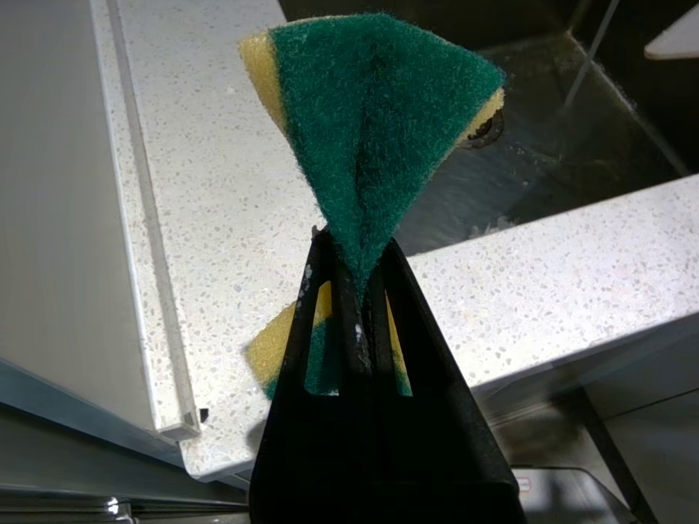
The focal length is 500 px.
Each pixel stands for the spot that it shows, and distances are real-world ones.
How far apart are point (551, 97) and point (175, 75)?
57.1 cm

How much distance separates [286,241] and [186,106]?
170 millimetres

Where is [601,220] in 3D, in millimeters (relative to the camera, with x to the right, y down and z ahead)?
(187, -31, 383)

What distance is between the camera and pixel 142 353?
299 millimetres

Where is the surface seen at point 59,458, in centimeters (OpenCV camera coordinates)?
(-13.3, 9.1, 21.4)

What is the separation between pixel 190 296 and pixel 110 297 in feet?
0.236

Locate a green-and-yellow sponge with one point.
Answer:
(378,120)

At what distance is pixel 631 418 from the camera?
3.015ft

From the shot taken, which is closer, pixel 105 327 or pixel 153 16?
pixel 105 327

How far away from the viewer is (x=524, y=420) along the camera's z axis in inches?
41.83

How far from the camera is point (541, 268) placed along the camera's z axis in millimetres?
362

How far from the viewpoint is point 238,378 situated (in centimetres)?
31.9

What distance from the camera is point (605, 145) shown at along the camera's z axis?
2.401ft

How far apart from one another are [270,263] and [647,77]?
656 millimetres

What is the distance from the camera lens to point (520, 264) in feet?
1.191

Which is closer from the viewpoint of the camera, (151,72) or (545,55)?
(151,72)

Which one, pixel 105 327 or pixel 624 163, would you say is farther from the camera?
pixel 624 163

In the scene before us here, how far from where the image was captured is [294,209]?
1.242ft
